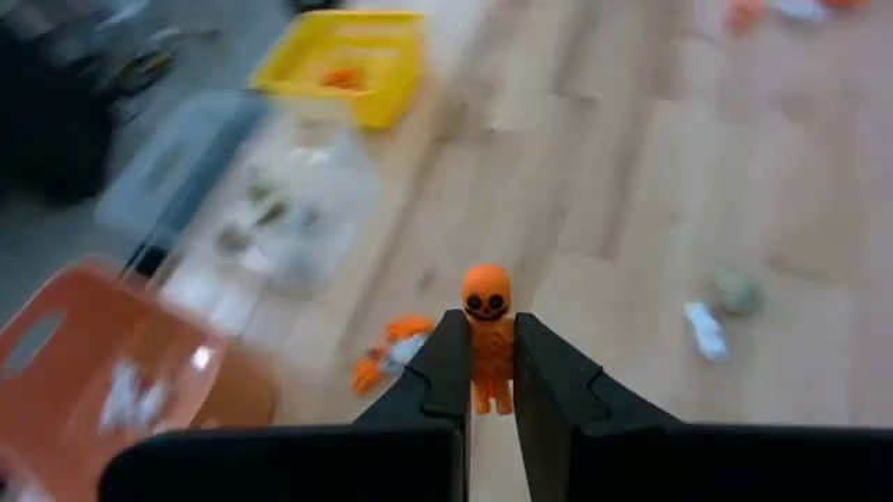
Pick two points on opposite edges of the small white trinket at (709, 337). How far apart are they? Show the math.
Physical span ≈ 3.6 cm
Edges: (695, 301), (719, 360)
Apparent span = √((719 − 695)² + (360 − 301)²) = 64 px
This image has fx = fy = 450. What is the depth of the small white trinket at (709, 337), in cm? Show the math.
Depth = focal length × physical span / apparent span = 450 × 3.6 / 64 = 25.3 cm
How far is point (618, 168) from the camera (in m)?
0.347
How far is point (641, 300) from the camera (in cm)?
29.2
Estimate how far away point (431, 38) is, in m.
0.498
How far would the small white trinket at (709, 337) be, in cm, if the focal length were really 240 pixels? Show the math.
Depth = focal length × physical span / apparent span = 240 × 3.6 / 64 = 13.5 cm
